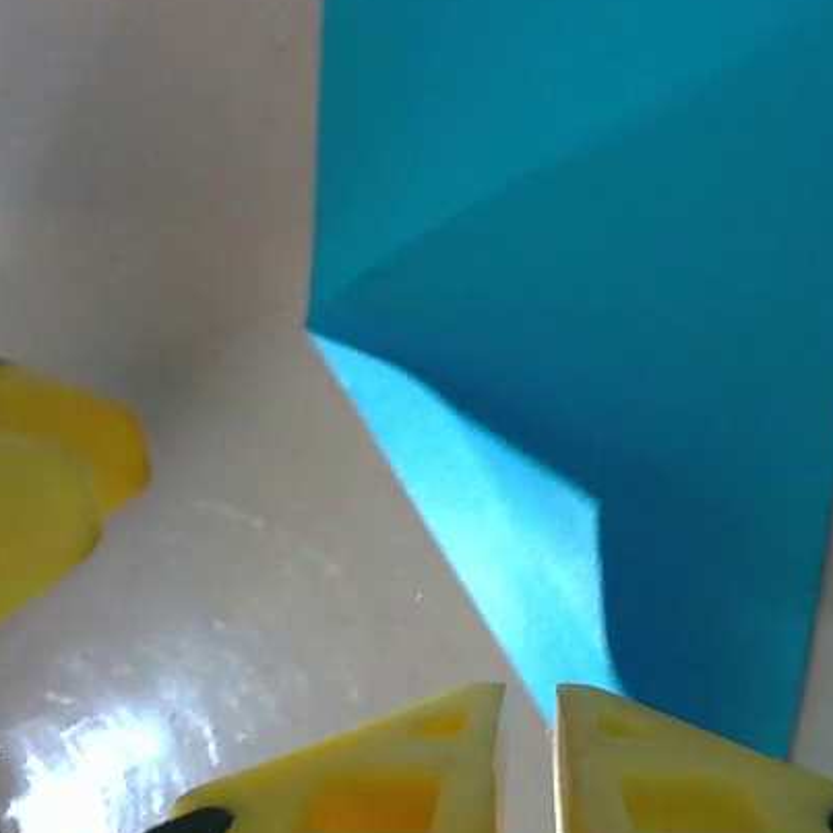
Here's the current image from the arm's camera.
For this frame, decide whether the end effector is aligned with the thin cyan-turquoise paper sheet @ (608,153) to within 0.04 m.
no
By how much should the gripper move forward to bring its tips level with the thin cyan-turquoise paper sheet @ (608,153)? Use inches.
About 2.2 in, forward only.
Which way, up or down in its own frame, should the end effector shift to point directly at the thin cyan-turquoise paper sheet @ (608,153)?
The gripper should go up.
